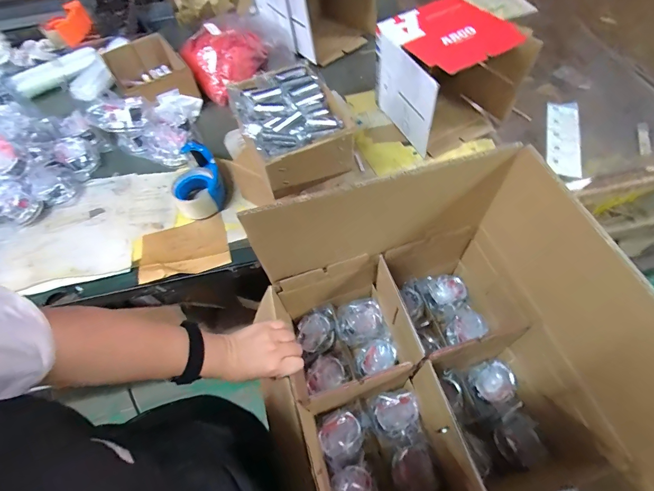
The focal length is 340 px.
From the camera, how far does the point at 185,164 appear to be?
0.705 meters

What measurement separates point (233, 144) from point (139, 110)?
18.8 cm

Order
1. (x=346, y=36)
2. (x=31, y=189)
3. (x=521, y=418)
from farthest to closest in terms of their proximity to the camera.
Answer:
(x=346, y=36)
(x=31, y=189)
(x=521, y=418)

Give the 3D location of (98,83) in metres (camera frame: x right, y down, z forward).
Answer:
(-0.559, -0.397, 0.824)

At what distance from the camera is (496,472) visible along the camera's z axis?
0.524 m

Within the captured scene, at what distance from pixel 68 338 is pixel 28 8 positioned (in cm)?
131.5

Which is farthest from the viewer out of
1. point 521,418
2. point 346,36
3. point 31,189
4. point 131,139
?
point 346,36

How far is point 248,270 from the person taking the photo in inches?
33.11

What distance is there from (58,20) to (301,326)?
1.130m

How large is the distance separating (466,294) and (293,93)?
0.491m

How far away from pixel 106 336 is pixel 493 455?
1.891ft

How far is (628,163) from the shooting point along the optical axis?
2.131ft

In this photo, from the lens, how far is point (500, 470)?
52.3cm

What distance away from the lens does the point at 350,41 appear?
874 mm

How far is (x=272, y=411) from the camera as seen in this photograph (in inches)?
23.18

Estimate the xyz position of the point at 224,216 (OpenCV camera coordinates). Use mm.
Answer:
(-192, -55, 634)

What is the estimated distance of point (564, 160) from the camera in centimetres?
64.9

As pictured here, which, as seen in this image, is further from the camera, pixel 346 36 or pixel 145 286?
pixel 346 36

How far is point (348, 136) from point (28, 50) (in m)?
1.090

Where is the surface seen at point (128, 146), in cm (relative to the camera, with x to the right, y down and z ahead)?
(-42.9, -21.3, 72.7)

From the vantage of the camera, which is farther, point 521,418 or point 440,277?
point 440,277

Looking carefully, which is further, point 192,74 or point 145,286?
point 192,74

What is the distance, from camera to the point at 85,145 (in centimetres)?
71.6
